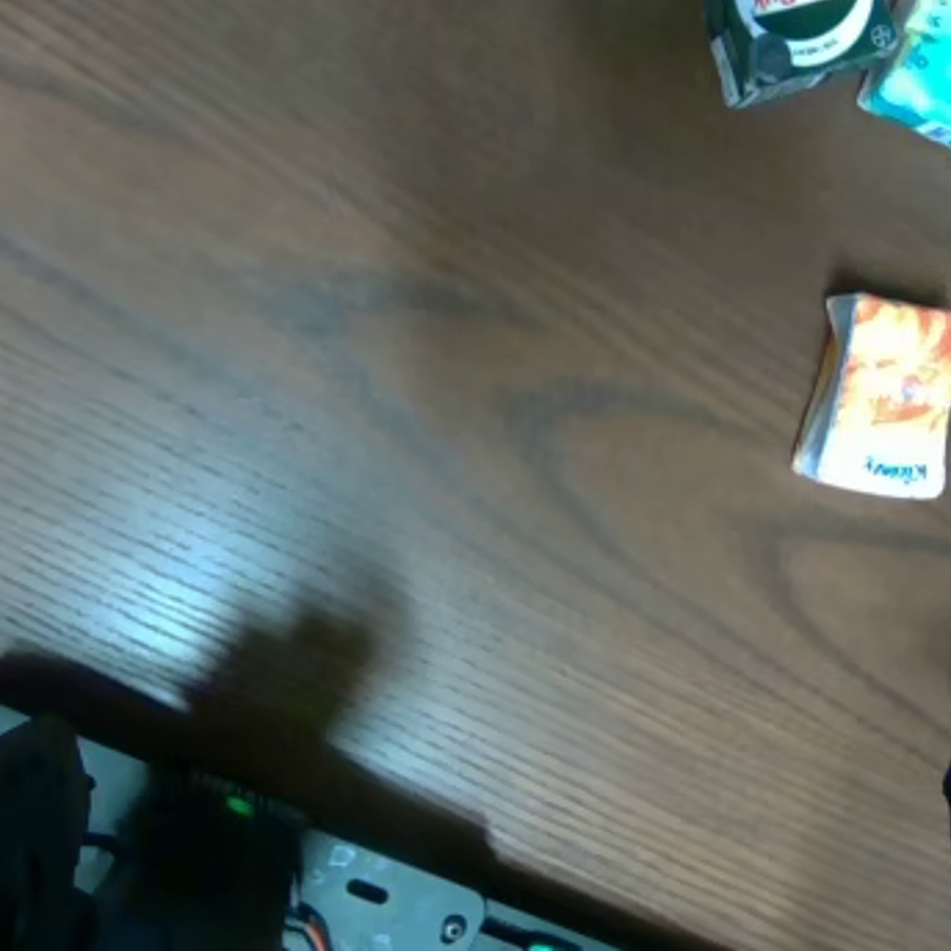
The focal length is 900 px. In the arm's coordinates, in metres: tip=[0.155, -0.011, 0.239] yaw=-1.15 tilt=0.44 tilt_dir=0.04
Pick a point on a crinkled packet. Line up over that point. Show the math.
Crinkled packet: at (899, 344)
Where the gripper would land: (393, 508)
Offset right in the picture ≈ 0.187 m
Offset up in the picture ≈ 0.064 m
Picture right, in the arm's axes = (cos(yaw), sin(yaw)) = (cos(-1.15), sin(-1.15)) = (0.408, -0.913)
Picture up, in the arm's axes = (-sin(yaw), cos(yaw)) = (0.913, 0.408)
Move = offset right · picture right + offset up · picture up = 0.187 · (0.408, -0.913) + 0.064 · (0.913, 0.408) = (0.135, -0.145) m
Goal = tip + move = (0.155, -0.011) + (0.135, -0.145) = (0.290, -0.156) m
Length of the move = √(0.135² + (-0.145)²) = 0.198 m
Lined up before the move (within 0.02 m)? 0.198 ≥ 0.02, so no
